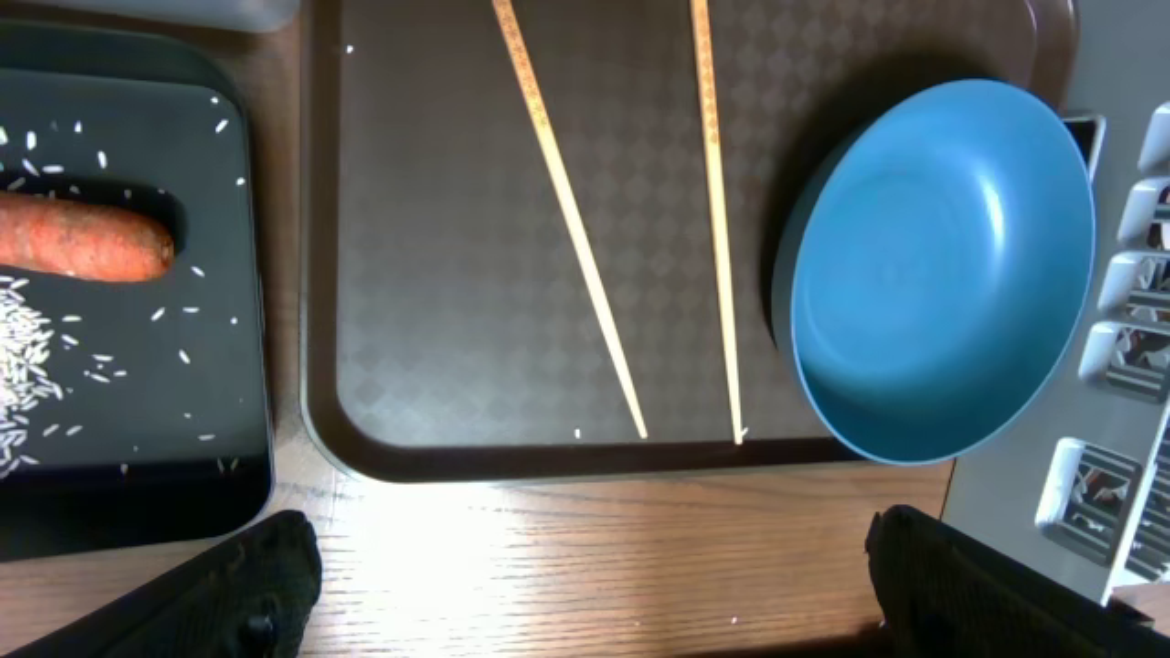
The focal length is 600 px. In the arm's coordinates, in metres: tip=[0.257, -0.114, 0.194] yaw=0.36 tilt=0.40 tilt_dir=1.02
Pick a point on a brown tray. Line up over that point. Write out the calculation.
Brown tray: pixel (457, 371)
Going straight down, the gripper lands at: (452, 314)
Error right in the picture ≈ 0.001 m
Error up in the picture ≈ -0.028 m
Picture right, in the arm's axes = (cos(yaw), sin(yaw)) = (cos(0.36), sin(0.36)) = (0.936, 0.352)
Picture up, in the arm's axes = (-sin(yaw), cos(yaw)) = (-0.352, 0.936)
Move = error right × picture right + error up × picture up = 0.001 × (0.936, 0.352) + (-0.028) × (-0.352, 0.936) = (0.011, -0.026) m
Goal = tip + move = (0.257, -0.114) + (0.011, -0.026) = (0.268, -0.140) m
Length of the move = √(0.011² + (-0.026)²) = 0.028 m
Already lined up (within 0.02 m)? 0.028 ≥ 0.02, so no
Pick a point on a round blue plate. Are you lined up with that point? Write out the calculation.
Round blue plate: pixel (940, 284)
Going straight down, the gripper lands at: (452, 314)
Error right in the picture ≈ 0.292 m
Error up in the picture ≈ 0.007 m
Picture right, in the arm's axes = (cos(yaw), sin(yaw)) = (cos(0.36), sin(0.36)) = (0.936, 0.352)
Picture up, in the arm's axes = (-sin(yaw), cos(yaw)) = (-0.352, 0.936)
Move = error right × picture right + error up × picture up = 0.292 × (0.936, 0.352) + 0.007 × (-0.352, 0.936) = (0.271, 0.109) m
Goal = tip + move = (0.257, -0.114) + (0.271, 0.109) = (0.528, -0.005) m
Length of the move = √(0.271² + 0.109²) = 0.292 m
Lined up (within 0.02 m)? 0.292 ≥ 0.02, so no
